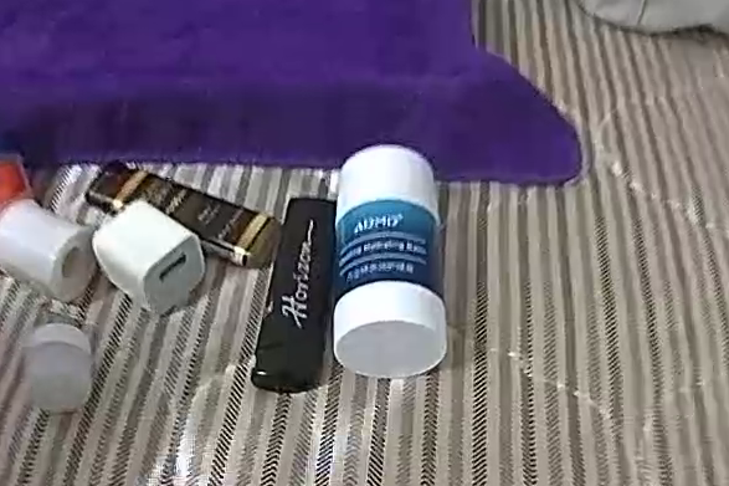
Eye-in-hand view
**To widen the gap between the white roll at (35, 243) and the white charger, which way in the picture should the white roll be slid, right or left?
a: left b: right**
a

**If the white charger and the white roll traded places in a tray, with the white charger moving to where the white roll is, which way in the image would the white charger move, right or left?
a: right b: left**
b

